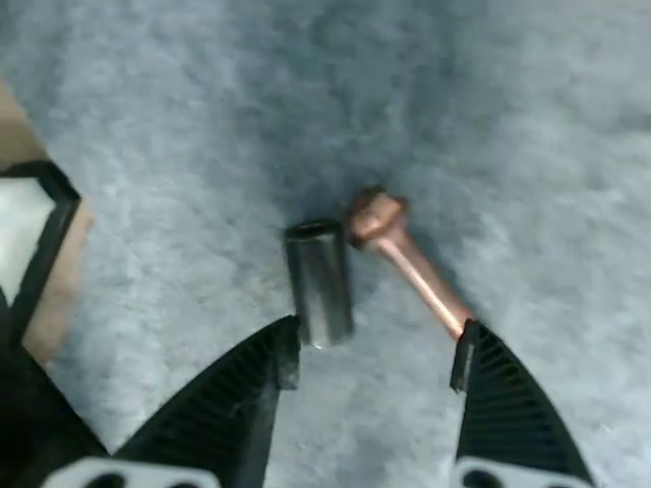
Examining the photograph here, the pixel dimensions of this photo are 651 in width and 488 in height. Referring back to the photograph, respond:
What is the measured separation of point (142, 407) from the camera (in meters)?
0.158

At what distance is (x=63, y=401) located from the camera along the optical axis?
0.511ft

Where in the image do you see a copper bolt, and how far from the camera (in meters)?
(407, 262), 0.132 meters

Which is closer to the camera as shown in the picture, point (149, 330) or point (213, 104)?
point (213, 104)

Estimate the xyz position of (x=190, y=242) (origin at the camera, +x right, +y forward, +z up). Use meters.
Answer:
(-0.045, 0.140, 0.001)

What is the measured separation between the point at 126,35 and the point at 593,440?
195 millimetres

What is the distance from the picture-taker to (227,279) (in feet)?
0.470

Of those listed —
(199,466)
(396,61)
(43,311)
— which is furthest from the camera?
(43,311)

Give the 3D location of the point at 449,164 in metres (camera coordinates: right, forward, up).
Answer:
(0.032, 0.133, 0.023)

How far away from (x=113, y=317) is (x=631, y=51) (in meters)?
0.171

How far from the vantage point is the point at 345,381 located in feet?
0.505

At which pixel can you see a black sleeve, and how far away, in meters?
(317, 284), 0.130 meters

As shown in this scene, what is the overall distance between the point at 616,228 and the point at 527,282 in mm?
30

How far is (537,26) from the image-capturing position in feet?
0.403

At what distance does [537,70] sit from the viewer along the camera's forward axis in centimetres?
12.6

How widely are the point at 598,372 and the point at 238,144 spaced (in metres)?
0.136

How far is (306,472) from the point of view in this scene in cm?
16.5

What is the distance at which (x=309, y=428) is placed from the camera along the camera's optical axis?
16.0 centimetres

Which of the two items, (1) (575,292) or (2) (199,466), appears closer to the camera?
(2) (199,466)
